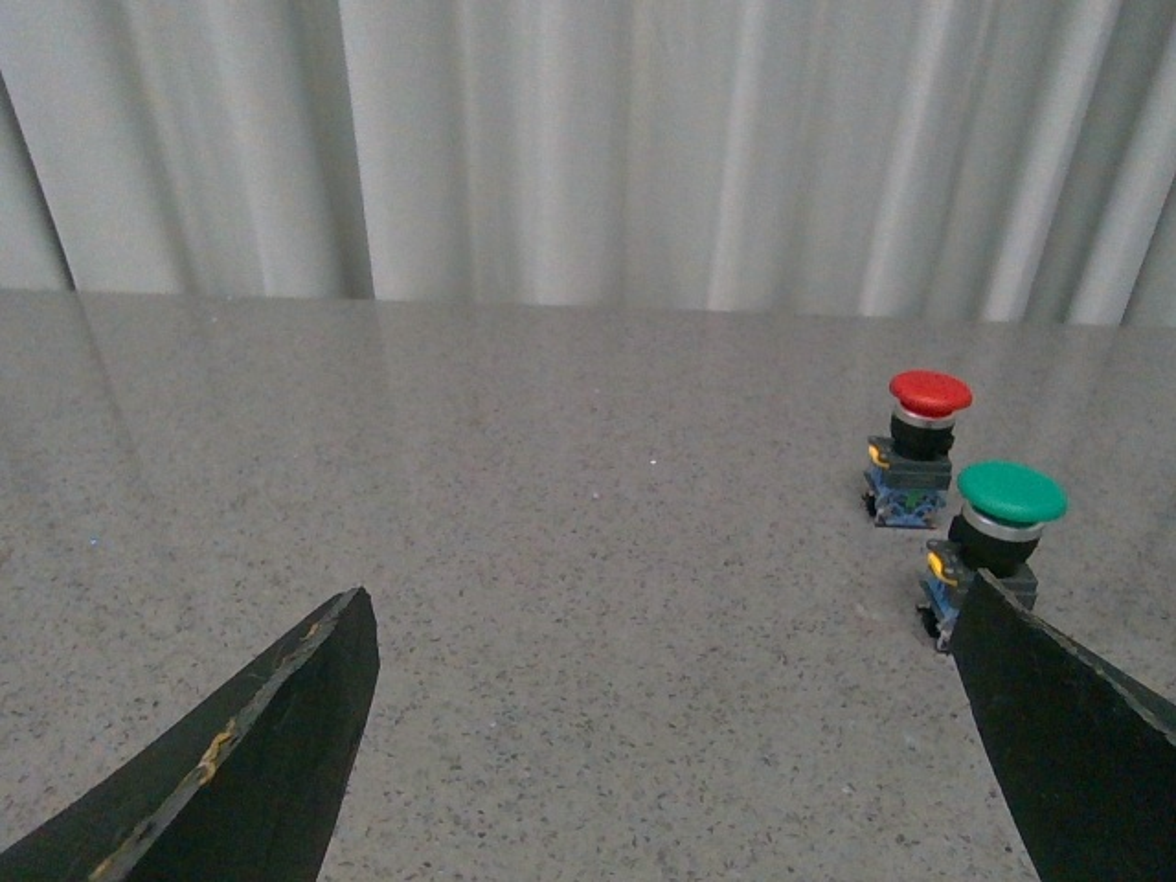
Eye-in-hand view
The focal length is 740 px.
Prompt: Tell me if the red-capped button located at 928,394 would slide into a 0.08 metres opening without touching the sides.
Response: yes

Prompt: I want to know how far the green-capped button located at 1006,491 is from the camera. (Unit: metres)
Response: 0.277 metres

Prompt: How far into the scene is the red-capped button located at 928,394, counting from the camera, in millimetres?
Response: 349 millimetres

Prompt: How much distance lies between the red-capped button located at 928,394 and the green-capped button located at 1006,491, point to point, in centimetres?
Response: 8.4 centimetres

